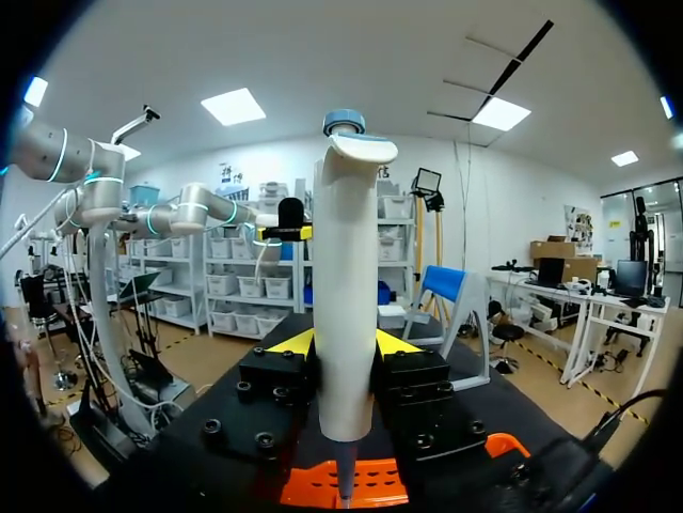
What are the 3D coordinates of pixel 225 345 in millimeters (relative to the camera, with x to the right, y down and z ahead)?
(-1344, 1063, 2093)

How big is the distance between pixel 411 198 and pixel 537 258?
7.379ft

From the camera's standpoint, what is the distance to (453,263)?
2.667 meters

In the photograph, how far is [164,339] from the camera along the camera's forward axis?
1895 millimetres

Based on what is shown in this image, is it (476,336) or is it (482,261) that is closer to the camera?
(476,336)

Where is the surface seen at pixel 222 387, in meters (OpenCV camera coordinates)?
(-0.281, 0.311, 0.385)

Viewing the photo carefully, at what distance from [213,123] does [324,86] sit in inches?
59.88

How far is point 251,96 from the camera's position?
68.99 inches

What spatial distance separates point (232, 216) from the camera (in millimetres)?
877

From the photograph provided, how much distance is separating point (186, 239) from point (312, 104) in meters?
2.202

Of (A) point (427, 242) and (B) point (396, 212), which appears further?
(A) point (427, 242)

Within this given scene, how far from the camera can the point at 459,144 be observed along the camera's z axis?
270.0 centimetres

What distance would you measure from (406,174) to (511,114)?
5.382 ft

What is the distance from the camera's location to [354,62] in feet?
4.661

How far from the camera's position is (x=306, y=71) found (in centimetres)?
152.2

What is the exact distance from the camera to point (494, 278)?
7.128ft

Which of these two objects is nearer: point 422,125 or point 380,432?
point 380,432

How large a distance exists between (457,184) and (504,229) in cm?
97.6

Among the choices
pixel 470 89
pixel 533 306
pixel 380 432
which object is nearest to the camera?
pixel 380 432

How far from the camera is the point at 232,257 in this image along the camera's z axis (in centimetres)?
235.8

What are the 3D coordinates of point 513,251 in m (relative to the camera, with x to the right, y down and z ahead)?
(2.467, 0.020, 2.646)

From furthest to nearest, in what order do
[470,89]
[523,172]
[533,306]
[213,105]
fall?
[523,172] > [533,306] > [213,105] > [470,89]

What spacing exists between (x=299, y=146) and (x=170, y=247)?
238.7 centimetres
